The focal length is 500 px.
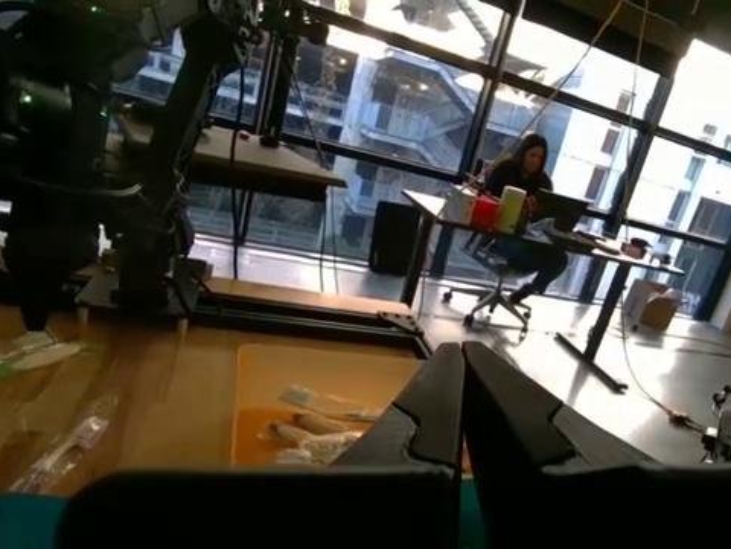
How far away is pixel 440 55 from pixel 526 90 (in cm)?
68.2

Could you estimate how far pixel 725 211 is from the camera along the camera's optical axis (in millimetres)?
3980

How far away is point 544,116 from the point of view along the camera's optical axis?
11.744ft

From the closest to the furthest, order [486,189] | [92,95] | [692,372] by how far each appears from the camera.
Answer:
[92,95], [486,189], [692,372]

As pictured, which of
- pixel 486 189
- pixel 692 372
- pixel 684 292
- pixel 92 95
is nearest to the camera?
pixel 92 95

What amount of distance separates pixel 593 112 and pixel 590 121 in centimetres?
7.1

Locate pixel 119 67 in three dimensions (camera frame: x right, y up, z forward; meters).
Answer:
(-0.209, 0.177, 0.445)

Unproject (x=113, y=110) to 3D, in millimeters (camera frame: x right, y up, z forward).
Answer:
(-219, 144, 456)

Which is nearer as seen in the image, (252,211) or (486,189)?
(486,189)

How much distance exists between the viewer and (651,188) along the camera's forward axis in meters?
3.844

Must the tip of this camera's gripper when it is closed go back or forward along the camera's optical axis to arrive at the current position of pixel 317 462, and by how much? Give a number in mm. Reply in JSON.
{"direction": "forward", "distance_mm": 301}

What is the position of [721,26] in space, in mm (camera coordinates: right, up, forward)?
(2567, 1796, 3253)

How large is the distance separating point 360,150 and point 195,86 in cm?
298.4

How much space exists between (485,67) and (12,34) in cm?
343.5

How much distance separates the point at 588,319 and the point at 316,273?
218.4cm

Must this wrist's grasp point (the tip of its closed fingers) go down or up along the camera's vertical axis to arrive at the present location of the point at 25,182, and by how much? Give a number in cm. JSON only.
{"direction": "up", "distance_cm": 9.1}

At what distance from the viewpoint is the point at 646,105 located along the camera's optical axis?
141.76 inches

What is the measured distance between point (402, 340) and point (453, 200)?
173.1 cm

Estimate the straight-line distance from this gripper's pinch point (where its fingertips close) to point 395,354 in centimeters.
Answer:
59.1

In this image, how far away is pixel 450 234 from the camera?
358.8cm

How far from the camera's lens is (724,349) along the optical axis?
3881 mm

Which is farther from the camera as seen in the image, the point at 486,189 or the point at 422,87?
the point at 422,87

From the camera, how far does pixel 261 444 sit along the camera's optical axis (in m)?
0.451

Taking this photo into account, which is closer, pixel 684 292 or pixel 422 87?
pixel 422 87

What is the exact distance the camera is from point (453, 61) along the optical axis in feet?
11.041

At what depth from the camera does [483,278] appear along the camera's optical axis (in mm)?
3739

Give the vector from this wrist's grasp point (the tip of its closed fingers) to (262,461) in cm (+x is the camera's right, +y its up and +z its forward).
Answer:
(-10.9, -14.1, 32.3)
